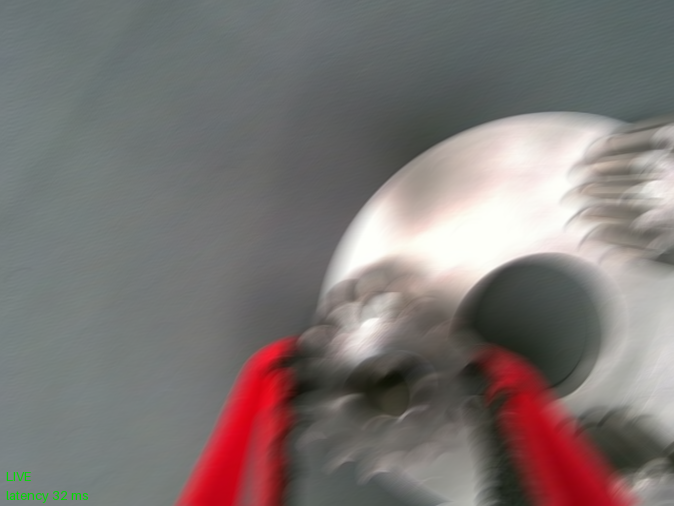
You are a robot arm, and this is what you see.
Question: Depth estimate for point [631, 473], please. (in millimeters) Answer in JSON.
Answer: {"answer_mm": 112}

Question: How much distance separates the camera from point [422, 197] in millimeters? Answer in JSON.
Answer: {"answer_mm": 122}

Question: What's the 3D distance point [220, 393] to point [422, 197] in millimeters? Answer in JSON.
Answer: {"answer_mm": 93}

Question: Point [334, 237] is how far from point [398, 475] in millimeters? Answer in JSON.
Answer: {"answer_mm": 82}

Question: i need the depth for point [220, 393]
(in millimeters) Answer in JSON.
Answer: {"answer_mm": 139}

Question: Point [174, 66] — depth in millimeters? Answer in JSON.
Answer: {"answer_mm": 123}

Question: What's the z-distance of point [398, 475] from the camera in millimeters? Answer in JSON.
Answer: {"answer_mm": 136}

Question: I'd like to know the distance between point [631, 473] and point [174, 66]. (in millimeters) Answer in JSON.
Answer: {"answer_mm": 176}

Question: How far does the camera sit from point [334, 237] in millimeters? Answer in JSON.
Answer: {"answer_mm": 131}

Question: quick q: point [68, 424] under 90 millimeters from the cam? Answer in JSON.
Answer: {"answer": false}

